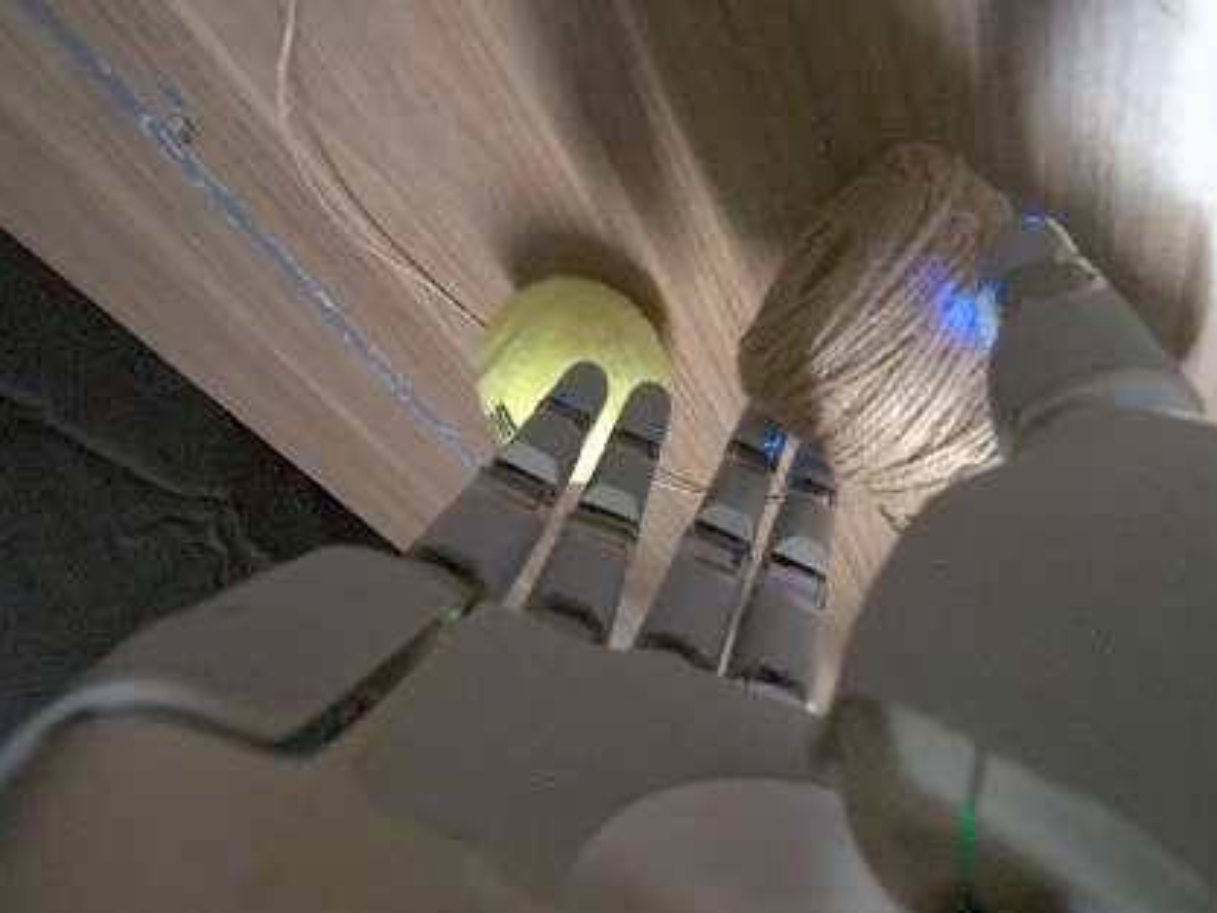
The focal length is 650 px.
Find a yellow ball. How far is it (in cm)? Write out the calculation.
Pixel: (567, 322)
Endpoints: (503, 441), (623, 299)
Apparent size = sqrt((623 - 503)**2 + (441 - 299)**2) = 186 px
Actual size ~ 6.0 cm
Depth = focal length * actual size / apparent size = 650 * 6.0 / 186 = 21.0 cm
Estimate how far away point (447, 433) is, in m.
0.397
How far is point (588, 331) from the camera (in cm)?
21.0
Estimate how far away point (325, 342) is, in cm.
36.2
